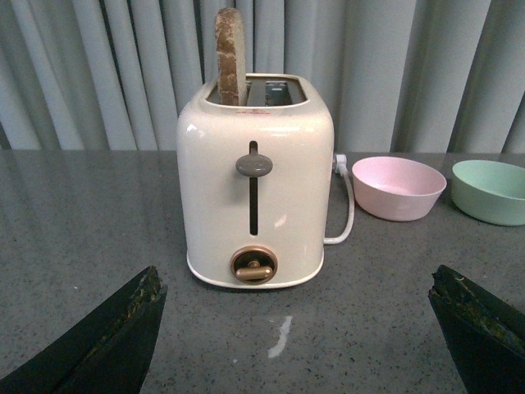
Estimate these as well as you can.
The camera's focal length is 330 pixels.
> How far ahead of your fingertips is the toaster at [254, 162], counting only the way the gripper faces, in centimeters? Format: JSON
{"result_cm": 11.7}
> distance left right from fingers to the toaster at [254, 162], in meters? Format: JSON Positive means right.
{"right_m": -0.015}
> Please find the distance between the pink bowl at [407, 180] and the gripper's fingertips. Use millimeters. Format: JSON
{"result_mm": 421}
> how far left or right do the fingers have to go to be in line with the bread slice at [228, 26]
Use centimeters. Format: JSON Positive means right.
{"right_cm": -3.8}
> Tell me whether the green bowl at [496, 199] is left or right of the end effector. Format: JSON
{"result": "right"}
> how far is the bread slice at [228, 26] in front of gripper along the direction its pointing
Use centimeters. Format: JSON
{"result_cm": 23.1}
